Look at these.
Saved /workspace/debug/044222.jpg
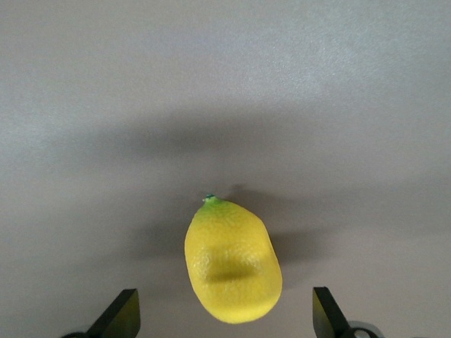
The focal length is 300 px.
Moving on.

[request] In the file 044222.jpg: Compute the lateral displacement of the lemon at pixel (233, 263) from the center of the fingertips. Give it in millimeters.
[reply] 3 right
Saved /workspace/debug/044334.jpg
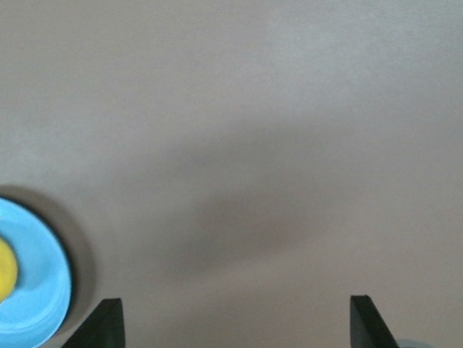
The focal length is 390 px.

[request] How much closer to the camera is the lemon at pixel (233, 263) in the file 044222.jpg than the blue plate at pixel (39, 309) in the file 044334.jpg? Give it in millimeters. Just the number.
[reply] 279
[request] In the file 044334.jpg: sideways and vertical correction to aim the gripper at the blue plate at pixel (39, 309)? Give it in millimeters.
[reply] 256 left, then 152 down
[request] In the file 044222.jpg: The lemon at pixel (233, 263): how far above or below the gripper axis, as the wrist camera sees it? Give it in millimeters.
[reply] 9 up
